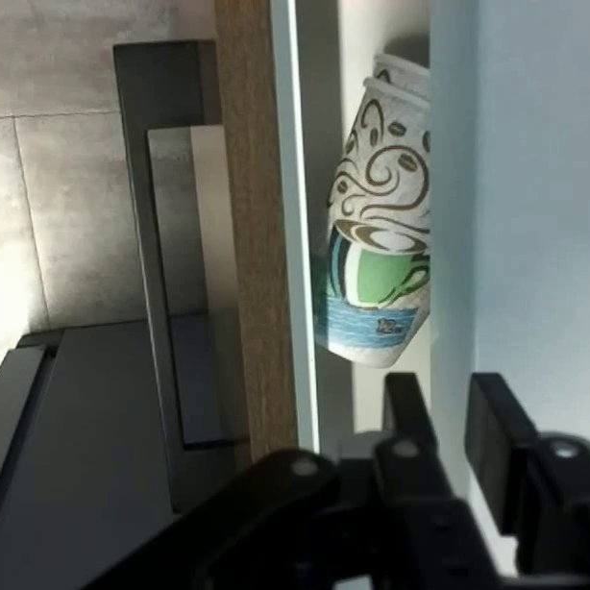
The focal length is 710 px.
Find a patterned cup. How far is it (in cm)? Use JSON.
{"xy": [373, 277], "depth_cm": 30.1}
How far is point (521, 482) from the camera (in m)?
0.137
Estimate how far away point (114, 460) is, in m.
0.657
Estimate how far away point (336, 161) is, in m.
0.303
